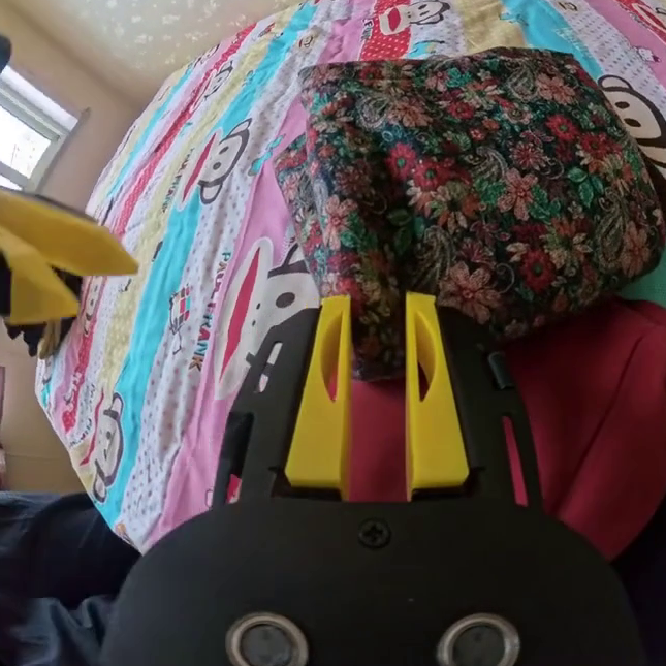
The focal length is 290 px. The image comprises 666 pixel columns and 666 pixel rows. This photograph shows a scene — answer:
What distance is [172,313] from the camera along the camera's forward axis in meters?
0.429

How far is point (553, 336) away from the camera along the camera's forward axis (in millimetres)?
167

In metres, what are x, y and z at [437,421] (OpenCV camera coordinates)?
(0.026, 0.023, 0.070)

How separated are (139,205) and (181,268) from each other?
349 millimetres

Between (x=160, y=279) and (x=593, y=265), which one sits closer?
(x=593, y=265)

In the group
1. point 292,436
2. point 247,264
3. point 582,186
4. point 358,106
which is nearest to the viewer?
point 292,436

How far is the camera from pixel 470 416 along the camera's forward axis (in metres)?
0.068

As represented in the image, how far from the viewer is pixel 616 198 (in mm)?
124

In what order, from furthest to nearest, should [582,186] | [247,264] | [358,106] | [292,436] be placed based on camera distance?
[247,264]
[358,106]
[582,186]
[292,436]

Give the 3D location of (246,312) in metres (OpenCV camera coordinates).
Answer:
(-0.108, -0.024, 0.350)

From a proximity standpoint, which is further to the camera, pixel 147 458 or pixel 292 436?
pixel 147 458

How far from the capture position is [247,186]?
0.416 metres

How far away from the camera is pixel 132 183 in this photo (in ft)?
2.342

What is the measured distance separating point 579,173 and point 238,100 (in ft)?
2.420

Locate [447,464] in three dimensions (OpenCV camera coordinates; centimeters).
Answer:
(2.6, 3.1, 6.1)

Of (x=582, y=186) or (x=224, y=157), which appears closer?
(x=582, y=186)

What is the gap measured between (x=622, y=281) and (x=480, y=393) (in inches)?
7.33

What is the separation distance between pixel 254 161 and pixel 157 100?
127.0 cm

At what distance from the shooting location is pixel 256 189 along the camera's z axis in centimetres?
40.3

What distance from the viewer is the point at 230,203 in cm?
42.9

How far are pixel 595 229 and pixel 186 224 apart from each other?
1.893ft

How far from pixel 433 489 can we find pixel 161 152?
3.254ft

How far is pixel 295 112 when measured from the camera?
421 mm
